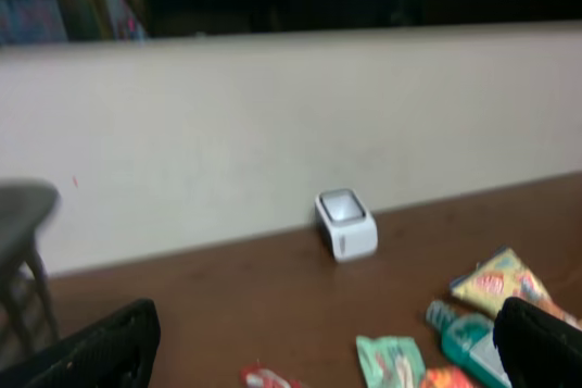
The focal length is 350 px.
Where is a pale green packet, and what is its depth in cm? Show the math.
Pixel: (392, 365)
Edge pixels: (361, 361), (422, 361)
Size in the image = 422 - 361 = 61 px
Real size ~ 7.2 cm
Distance = focal length * real size / size in the image = 350 * 7.2 / 61 = 41.3 cm
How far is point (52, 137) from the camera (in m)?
0.552
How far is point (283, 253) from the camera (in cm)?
65.6
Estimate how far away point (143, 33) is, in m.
0.561
